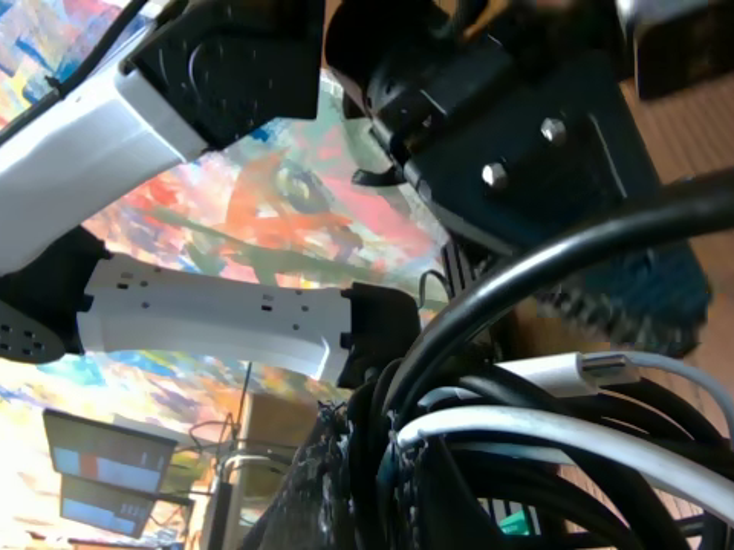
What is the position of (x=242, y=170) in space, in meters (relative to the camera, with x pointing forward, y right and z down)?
(0.991, -0.250, -0.210)

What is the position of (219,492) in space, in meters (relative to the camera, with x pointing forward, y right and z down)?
(1.403, -0.420, 0.620)

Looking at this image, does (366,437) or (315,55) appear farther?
(315,55)

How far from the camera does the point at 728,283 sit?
298mm

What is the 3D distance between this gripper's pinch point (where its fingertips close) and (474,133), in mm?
103

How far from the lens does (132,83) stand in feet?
0.67

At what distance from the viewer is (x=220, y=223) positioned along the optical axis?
3.585ft

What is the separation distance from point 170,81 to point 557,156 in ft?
0.52

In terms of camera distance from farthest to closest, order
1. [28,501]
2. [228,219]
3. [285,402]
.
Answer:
[28,501] > [285,402] > [228,219]

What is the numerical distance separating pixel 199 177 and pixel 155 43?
85.6 centimetres

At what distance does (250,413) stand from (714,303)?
147.0cm

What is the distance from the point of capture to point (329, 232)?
110.9cm

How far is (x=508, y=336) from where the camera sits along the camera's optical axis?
47.2cm

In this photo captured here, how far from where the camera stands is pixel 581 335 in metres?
0.40

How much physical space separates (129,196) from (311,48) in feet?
3.18

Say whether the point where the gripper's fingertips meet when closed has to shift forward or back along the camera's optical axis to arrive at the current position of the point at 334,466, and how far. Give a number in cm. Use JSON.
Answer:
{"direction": "back", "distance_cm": 2.0}

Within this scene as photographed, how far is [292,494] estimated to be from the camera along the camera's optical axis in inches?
2.68

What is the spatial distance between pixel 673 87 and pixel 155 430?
5.518 feet

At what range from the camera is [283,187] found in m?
1.02

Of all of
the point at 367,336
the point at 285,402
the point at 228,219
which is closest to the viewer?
the point at 367,336

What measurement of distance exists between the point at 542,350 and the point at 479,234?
1.027 ft

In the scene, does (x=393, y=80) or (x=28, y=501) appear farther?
(x=28, y=501)

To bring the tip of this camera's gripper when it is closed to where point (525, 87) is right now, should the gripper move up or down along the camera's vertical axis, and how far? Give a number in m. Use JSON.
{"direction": "up", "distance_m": 0.091}

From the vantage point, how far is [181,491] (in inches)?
71.75

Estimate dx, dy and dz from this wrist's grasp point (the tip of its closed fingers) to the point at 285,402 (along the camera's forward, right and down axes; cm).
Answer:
(156.7, -27.3, 39.3)

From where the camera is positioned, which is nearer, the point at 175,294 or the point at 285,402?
the point at 175,294

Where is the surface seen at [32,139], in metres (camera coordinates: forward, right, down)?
(0.231, -0.158, -0.064)
